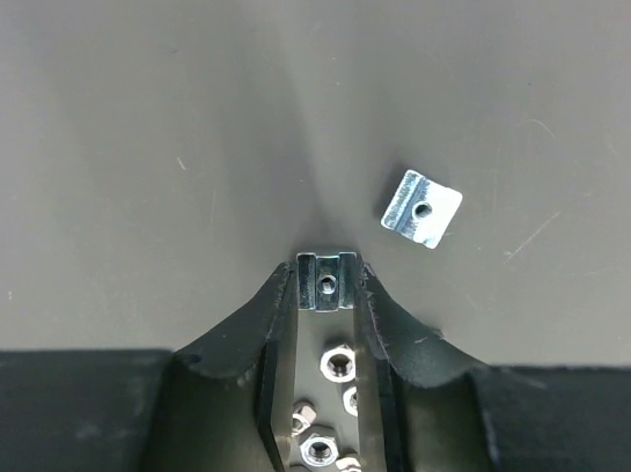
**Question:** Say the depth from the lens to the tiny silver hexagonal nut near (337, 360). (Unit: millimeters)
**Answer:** It's about 159 millimeters away.

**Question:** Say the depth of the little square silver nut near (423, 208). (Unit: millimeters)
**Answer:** It's about 141 millimeters away.

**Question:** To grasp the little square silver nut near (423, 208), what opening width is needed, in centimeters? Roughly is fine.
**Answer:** 2 centimeters or so.

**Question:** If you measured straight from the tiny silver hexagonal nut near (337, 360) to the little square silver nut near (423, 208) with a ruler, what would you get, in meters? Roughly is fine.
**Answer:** Close to 0.06 meters.

